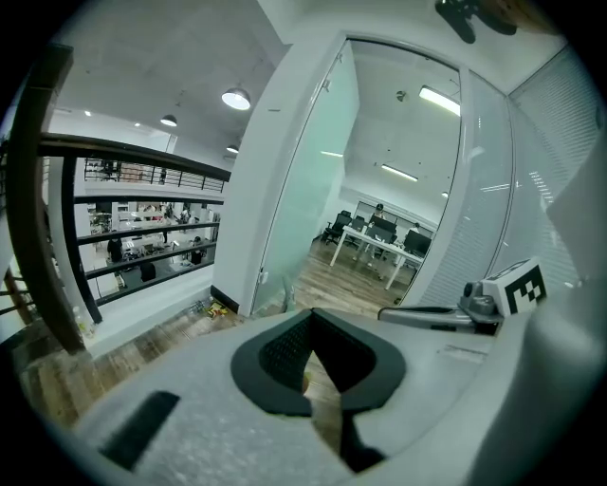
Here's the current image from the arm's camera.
**Question:** Depth reading at the spot at pixel column 246, row 228 in feet?
**Answer:** 2.7

**Question:** depth of the spot at pixel column 311, row 218
Measure in feet.
**Answer:** 4.6

**Question:** Report the depth value at the spot at pixel column 393, row 158. Measure in feet.
**Answer:** 12.0

**Question:** ok so the spot at pixel column 415, row 153 and the spot at pixel column 421, row 136, which one is further away from the camera in this shot
**Answer:** spot at pixel column 415, row 153

**Question:** Using depth, how far is the spot at pixel column 415, row 153 from the spot at pixel column 393, row 158 in feet?
**Answer:** 2.3

**Question:** Measure the straight-line distance from the spot at pixel column 270, row 224 to the spot at pixel column 311, row 218. Measure in feet.
**Answer:** 2.1

**Question:** Please compare the spot at pixel column 415, row 201 and the spot at pixel column 270, row 224 and say which is nearer to the camera.
**Answer:** spot at pixel column 270, row 224

**Question:** So how far is the spot at pixel column 421, row 136 from the spot at pixel column 415, row 201 in feet?
**Answer:** 6.9

